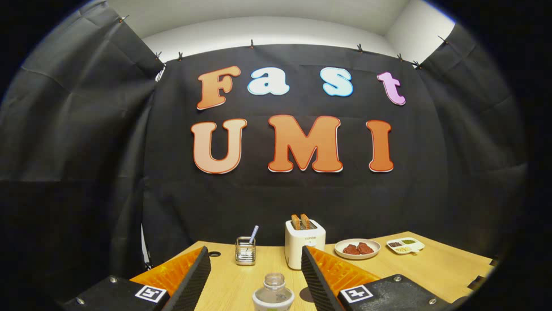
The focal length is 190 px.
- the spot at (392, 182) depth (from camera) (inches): 31.9
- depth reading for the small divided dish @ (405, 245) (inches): 20.7
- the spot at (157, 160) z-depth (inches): 34.4
